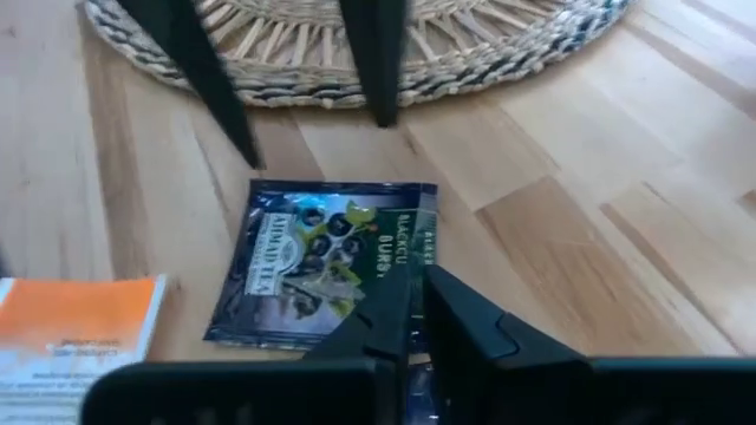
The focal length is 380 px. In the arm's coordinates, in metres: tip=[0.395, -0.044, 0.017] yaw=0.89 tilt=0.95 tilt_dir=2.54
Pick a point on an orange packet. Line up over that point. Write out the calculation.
Orange packet: at (77, 331)
Going straight down, the gripper lands at: (424, 305)
Error right in the picture ≈ -0.115 m
Error up in the picture ≈ -0.009 m
Picture right, in the arm's axes = (cos(yaw), sin(yaw)) = (cos(0.89), sin(0.89)) = (0.629, 0.777)
Picture up, in the arm's axes = (-sin(yaw), cos(yaw)) = (-0.777, 0.629)
Move = error right × picture right + error up × picture up = -0.115 × (0.629, 0.777) + (-0.009) × (-0.777, 0.629) = (-0.065, -0.095) m
New position = tip + move = (0.395, -0.044) + (-0.065, -0.095) = (0.330, -0.139) m
Distance to move = √((-0.065)² + (-0.095)²) = 0.115 m
Lined up to begin with (within 0.02 m)? 0.115 ≥ 0.02, so no
